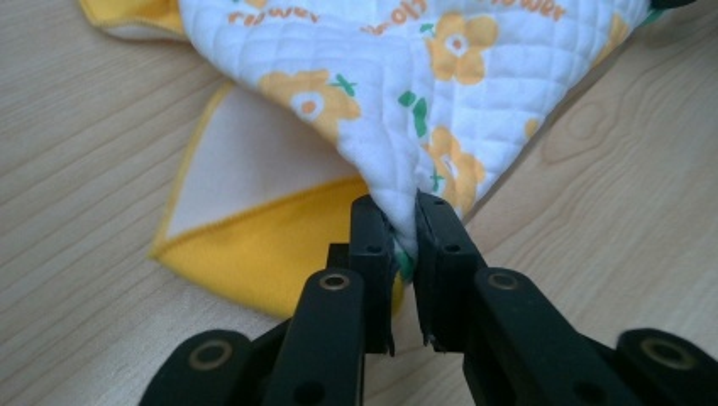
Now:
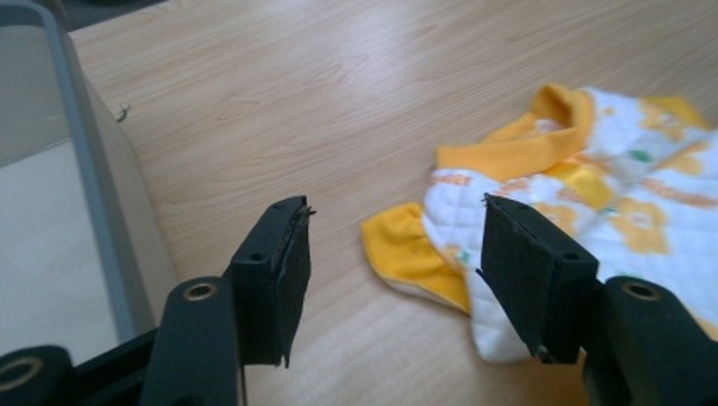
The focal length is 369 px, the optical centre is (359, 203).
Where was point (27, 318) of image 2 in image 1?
out of view
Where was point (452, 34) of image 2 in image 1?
out of view
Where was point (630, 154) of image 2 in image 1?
out of view
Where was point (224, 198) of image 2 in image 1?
out of view
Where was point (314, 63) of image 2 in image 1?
out of view
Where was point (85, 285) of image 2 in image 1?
out of view
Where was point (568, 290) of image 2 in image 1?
on the gripper
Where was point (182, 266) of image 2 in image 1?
out of view
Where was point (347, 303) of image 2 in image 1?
[133, 139]
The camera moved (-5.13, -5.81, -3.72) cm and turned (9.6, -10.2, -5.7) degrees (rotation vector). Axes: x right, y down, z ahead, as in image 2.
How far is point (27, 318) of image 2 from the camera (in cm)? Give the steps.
Same point in image 1: out of view, so can't triangulate
Estimated depth: about 18.9 cm
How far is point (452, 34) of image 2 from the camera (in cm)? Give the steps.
Same point in image 1: out of view, so can't triangulate
Estimated depth: about 31.2 cm
